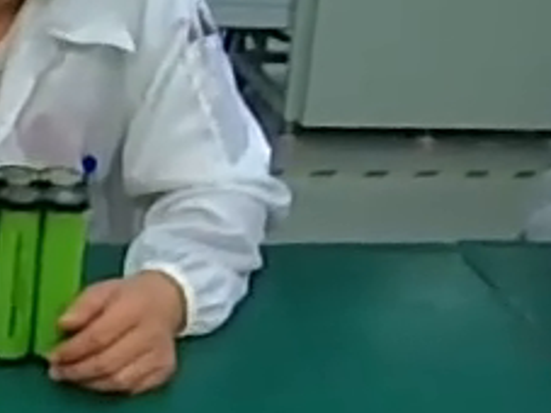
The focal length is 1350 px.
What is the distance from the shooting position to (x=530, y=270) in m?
1.459

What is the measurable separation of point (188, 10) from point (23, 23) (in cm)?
15.5

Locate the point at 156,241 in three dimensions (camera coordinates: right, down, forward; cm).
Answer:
(-10.1, 3.0, 114.5)

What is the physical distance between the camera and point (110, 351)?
100.2 centimetres

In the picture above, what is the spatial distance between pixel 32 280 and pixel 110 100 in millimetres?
274

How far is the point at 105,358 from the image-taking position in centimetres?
100.0

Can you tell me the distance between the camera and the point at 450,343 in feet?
4.577

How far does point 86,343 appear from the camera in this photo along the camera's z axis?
3.293ft

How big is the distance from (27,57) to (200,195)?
20.0cm

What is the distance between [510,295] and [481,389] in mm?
106

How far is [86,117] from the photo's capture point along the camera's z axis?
1.258 meters

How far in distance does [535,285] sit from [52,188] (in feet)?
1.914

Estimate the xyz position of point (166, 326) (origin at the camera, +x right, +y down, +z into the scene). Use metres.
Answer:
(-0.084, 0.093, 1.043)

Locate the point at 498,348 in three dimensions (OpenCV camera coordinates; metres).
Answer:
(0.214, 0.137, 1.326)

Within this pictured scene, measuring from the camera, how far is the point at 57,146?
1250 millimetres

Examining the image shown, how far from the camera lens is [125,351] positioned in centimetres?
100.7

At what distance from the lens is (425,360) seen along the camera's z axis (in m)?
1.423
